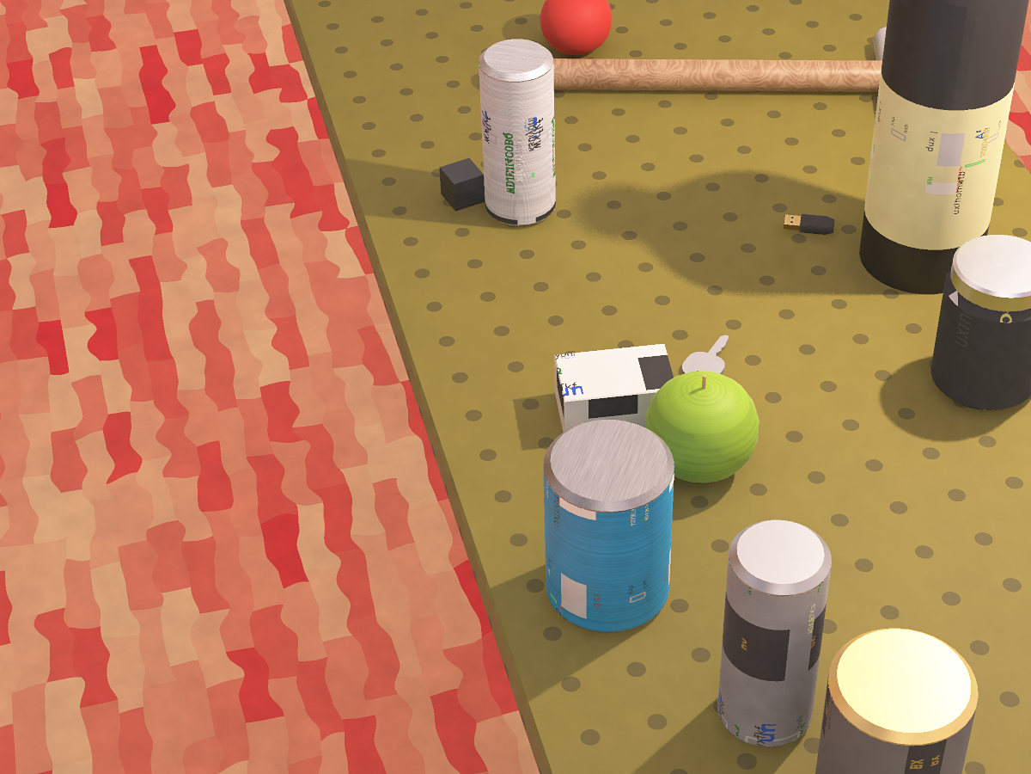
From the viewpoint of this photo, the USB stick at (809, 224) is 1.39 m away.
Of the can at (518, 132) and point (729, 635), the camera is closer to point (729, 635).
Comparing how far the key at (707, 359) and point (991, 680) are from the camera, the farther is the key at (707, 359).
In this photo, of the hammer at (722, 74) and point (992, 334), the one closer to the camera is point (992, 334).
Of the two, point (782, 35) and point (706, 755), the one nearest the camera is point (706, 755).
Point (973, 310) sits 1.19 m from the camera.
